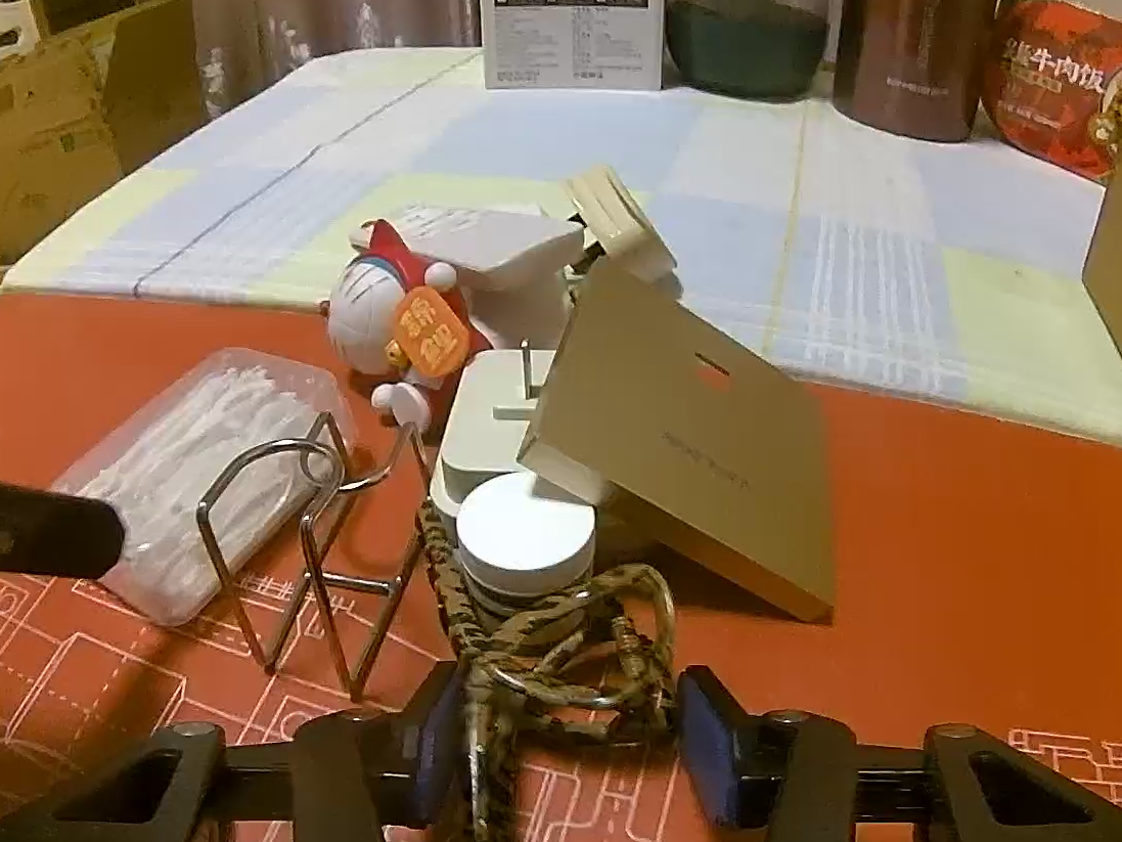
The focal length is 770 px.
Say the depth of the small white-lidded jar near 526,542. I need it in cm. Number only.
15.9
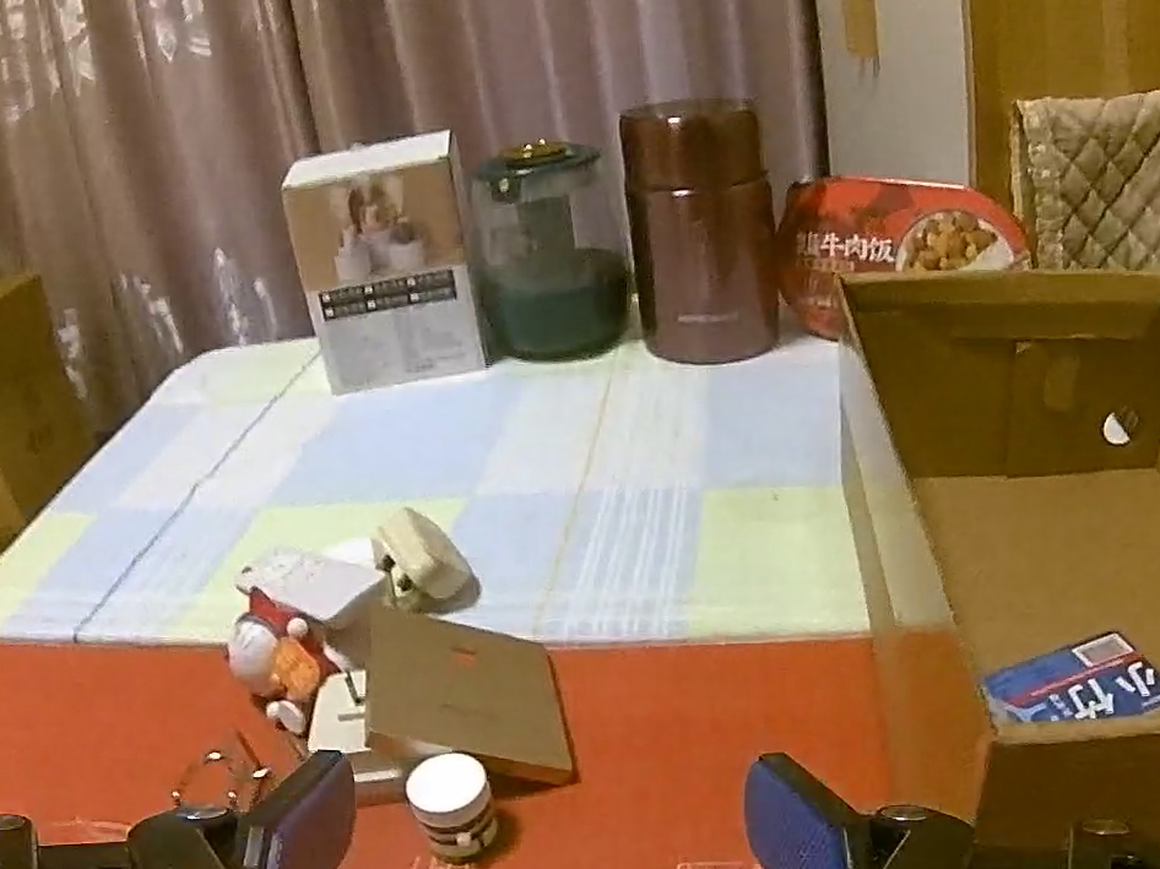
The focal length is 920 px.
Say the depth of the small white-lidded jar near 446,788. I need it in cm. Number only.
34.1
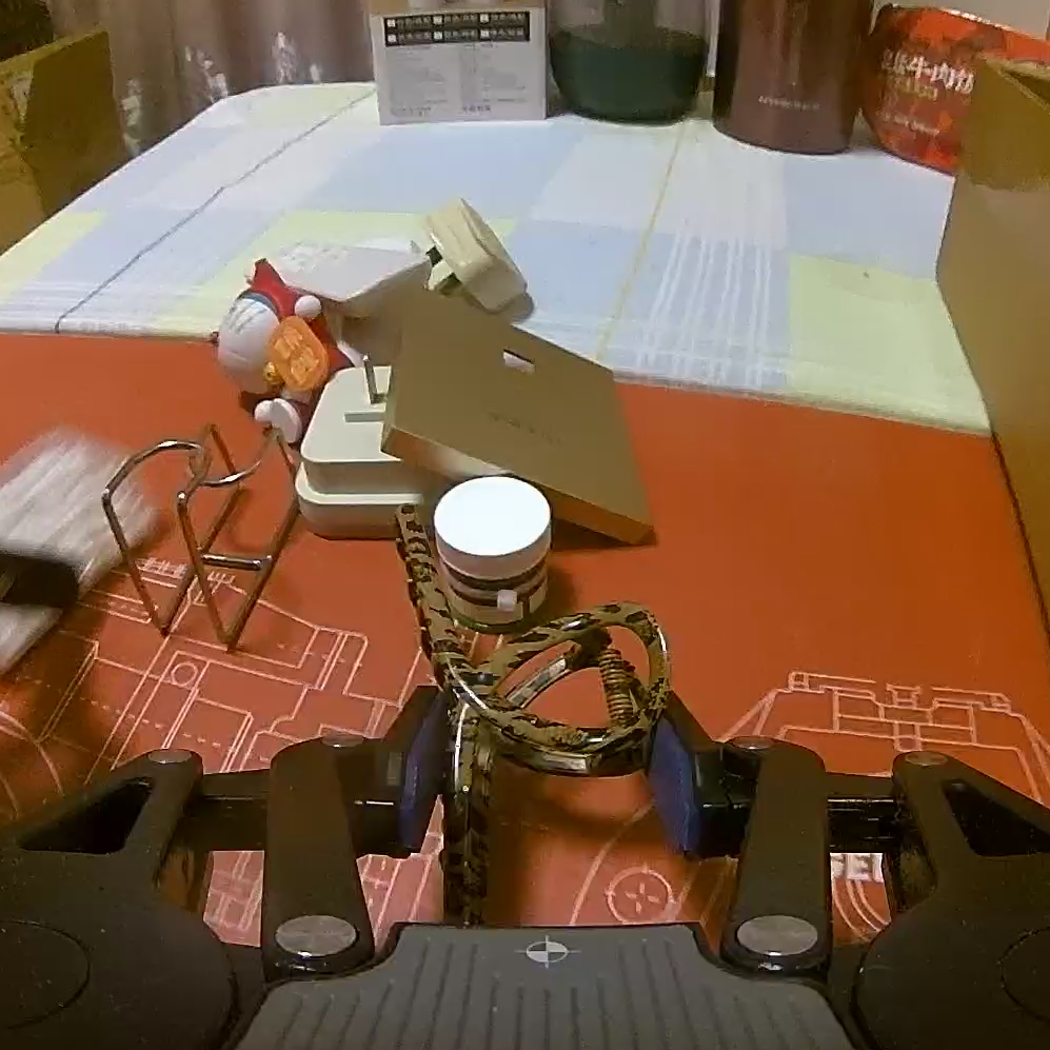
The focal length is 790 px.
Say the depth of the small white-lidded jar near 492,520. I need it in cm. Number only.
20.8
